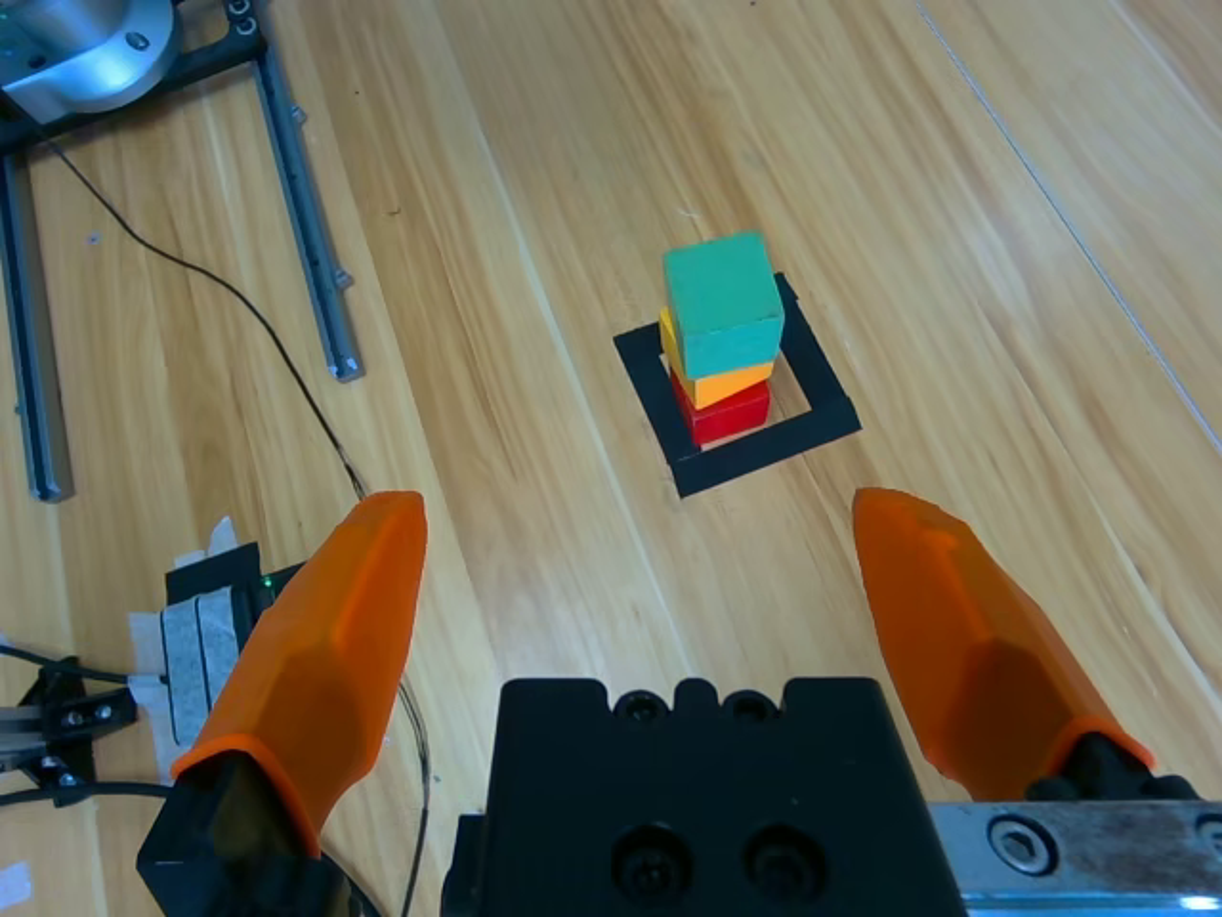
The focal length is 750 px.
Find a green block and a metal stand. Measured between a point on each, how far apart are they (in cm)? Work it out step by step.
Green block: pixel (728, 310), depth ≈ 29.2 cm
Metal stand: pixel (243, 46), depth ≈ 49.4 cm
Gap in the image plane ≈ 36.6 cm
Depth gap = 49.4 - 29.2 = 20.2 cm
Distance = √(gap in the image plane² + depth gap²) = √(36.6² + 20.2²) = 41.8 cm
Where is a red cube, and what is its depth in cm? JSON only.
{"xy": [745, 411], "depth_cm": 37.6}
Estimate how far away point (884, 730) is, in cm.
7.8
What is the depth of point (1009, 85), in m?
0.440
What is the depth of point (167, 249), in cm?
48.2
